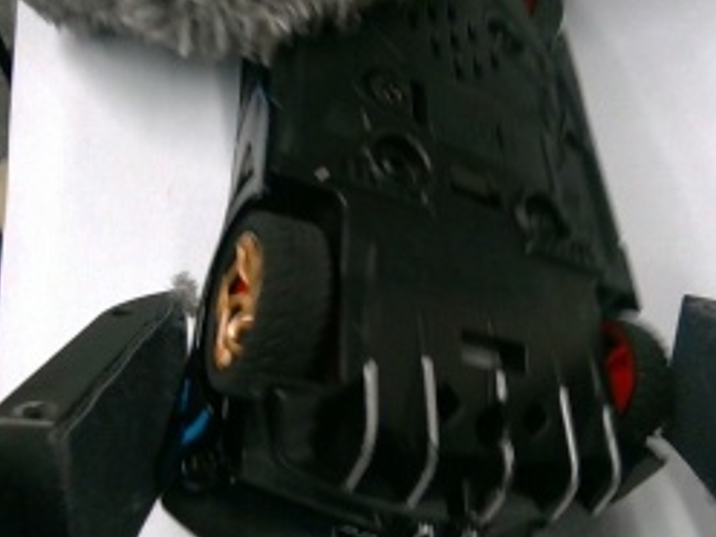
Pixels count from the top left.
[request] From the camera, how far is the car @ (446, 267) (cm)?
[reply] 7.3
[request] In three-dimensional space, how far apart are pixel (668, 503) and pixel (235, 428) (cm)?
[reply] 8.2
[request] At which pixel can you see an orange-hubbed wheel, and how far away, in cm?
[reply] (252, 304), 6.1 centimetres
